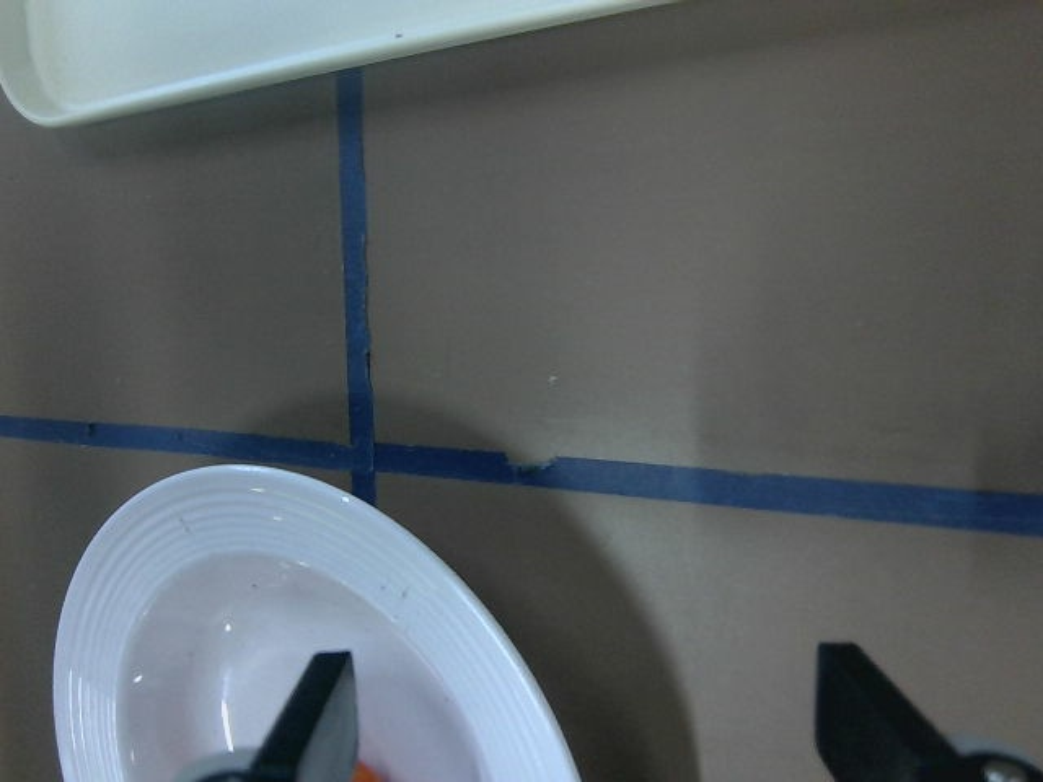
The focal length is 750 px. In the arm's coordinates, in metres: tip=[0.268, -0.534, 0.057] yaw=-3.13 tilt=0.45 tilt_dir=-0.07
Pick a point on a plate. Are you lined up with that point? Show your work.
Plate: pixel (488, 668)
Where the gripper would land: (656, 590)
Offset right in the image ≈ -0.037 m
Offset up in the image ≈ -0.017 m
Image right, in the arm's axes = (cos(yaw), sin(yaw)) = (cos(-3.13), sin(-3.13)) = (-1.000, -0.012)
Image up, in the arm's axes = (-sin(yaw), cos(yaw)) = (0.012, -1.000)
Move = offset right × image right + offset up × image up = -0.037 × (-1.000, -0.012) + (-0.017) × (0.012, -1.000) = (0.037, 0.017) m
New position = tip + move = (0.268, -0.534) + (0.037, 0.017) = (0.305, -0.517) m
Length of the move = √(0.037² + 0.017²) = 0.041 m
Lined up (within 0.02 m)? 0.041 ≥ 0.02, so no
